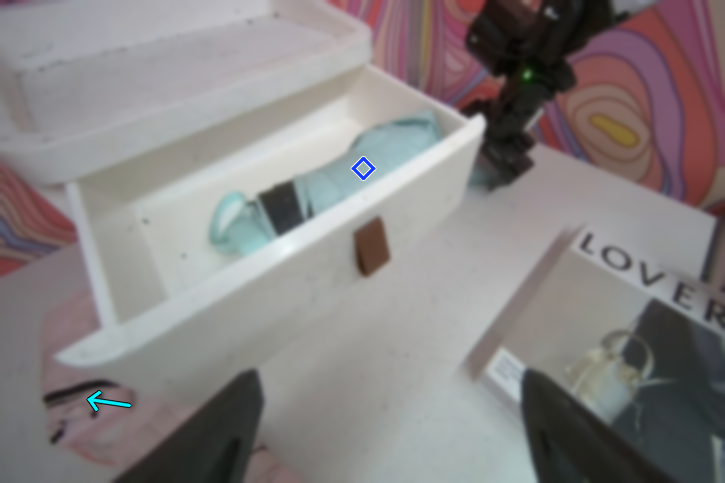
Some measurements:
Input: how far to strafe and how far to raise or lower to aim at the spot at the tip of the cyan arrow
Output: Slide 28.6 cm to the left and 16.5 cm down.
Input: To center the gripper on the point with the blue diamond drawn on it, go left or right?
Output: Pretty sure it's left.
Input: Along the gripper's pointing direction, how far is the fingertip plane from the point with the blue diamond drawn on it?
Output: Roughly 13.2 cm.
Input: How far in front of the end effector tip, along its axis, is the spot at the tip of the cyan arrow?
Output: 10.5 cm along the approach axis.
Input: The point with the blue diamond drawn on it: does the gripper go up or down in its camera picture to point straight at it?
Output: Go up to aim at the point with the blue diamond drawn on it.
